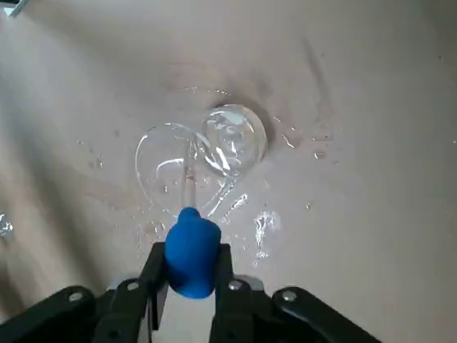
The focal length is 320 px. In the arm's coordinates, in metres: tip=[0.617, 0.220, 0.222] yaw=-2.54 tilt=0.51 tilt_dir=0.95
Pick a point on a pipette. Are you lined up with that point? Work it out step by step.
Pipette: at (191, 243)
Spot straight below the gripper: (298, 146)
Error right in the image: about 0.008 m, ignoring height (the point only appears left of the landing spot because of the viewpoint)
Error up in the image: about 0.019 m, ignoring height (the point only appears below the landing spot because of the viewpoint)
Image right, in the arm's axes = (cos(yaw), sin(yaw)) = (cos(-2.54), sin(-2.54)) = (-0.824, -0.566)
Image up, in the arm's axes = (-sin(yaw), cos(yaw)) = (0.566, -0.824)
Move = error right * image right + error up * image up = 0.008 * (-0.824, -0.566) + 0.019 * (0.566, -0.824) = (0.004, -0.020) m
Target = tip + move = (0.617, 0.220) + (0.004, -0.020) = (0.621, 0.200) m
Distance to move = sqrt(0.004^2 + (-0.020)^2) = 0.02040 m
Lined up (within 0.02 m)? 0.02040 >= 0.02, so no
